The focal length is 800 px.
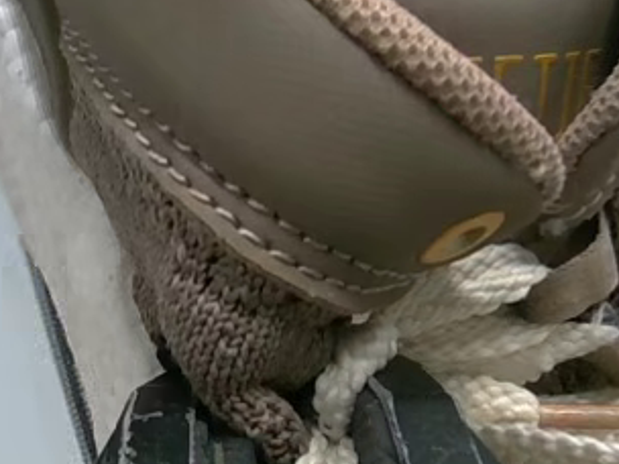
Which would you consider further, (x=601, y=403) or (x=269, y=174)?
(x=601, y=403)

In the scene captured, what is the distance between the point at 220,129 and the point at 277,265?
0.013 metres

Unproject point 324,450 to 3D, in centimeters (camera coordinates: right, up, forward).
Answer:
(0.2, -2.1, 7.7)

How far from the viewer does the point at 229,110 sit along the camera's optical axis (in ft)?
0.218

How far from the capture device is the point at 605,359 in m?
0.100

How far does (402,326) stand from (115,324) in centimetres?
3.5

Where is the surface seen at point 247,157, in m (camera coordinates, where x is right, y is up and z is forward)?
(-0.005, 0.006, 0.067)

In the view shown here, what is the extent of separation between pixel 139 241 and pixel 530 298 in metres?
0.045

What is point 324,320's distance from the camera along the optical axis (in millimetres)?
76

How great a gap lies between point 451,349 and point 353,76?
39 mm

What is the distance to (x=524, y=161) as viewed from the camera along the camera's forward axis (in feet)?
0.224

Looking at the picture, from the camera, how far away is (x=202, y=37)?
0.217ft

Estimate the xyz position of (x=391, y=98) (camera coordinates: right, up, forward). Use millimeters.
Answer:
(6, 10, 65)

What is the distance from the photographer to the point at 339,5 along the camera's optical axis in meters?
0.064

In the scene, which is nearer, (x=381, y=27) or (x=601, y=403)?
(x=381, y=27)

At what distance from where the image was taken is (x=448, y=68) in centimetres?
6.4

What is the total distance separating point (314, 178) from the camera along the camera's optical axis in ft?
0.218

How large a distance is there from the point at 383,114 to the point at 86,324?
5.5 centimetres

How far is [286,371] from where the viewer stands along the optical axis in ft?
0.251
